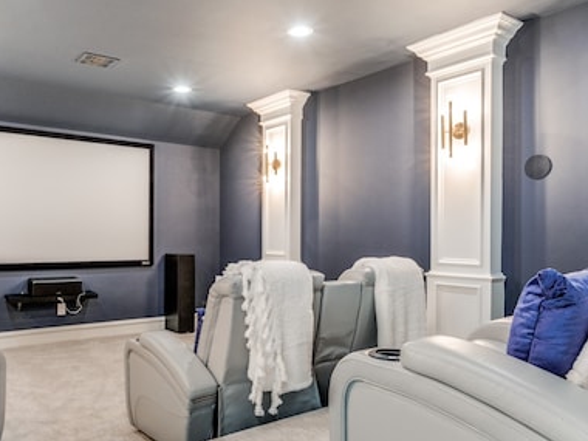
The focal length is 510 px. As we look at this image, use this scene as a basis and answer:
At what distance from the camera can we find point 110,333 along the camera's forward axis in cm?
557

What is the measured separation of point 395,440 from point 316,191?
3979mm

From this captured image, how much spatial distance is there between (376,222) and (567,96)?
1.74 metres

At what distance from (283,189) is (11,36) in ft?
8.94

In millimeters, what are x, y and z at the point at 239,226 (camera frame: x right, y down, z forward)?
(-671, 77, 6108)

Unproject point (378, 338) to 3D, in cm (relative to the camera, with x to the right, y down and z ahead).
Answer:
(46, 65, 281)

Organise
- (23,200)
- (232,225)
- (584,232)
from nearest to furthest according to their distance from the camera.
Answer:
(584,232), (23,200), (232,225)

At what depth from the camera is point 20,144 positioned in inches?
201

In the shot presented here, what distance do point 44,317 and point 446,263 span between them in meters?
4.03

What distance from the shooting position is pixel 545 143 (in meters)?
3.45

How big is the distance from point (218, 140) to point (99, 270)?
2154 millimetres

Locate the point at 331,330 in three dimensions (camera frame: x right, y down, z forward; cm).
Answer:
(19, 57, 264)

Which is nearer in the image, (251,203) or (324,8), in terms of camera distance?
(324,8)

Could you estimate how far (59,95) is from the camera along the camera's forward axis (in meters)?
4.99

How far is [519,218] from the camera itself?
3.57 m

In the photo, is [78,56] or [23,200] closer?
[78,56]

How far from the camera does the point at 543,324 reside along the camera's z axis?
1.23 meters

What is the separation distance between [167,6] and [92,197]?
9.64 ft

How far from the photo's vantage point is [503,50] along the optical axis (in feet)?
11.9

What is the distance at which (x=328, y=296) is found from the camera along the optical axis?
8.41 ft

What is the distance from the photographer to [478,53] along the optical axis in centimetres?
362

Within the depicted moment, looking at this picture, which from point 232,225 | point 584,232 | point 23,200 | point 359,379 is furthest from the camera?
point 232,225

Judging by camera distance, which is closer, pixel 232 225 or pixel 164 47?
pixel 164 47
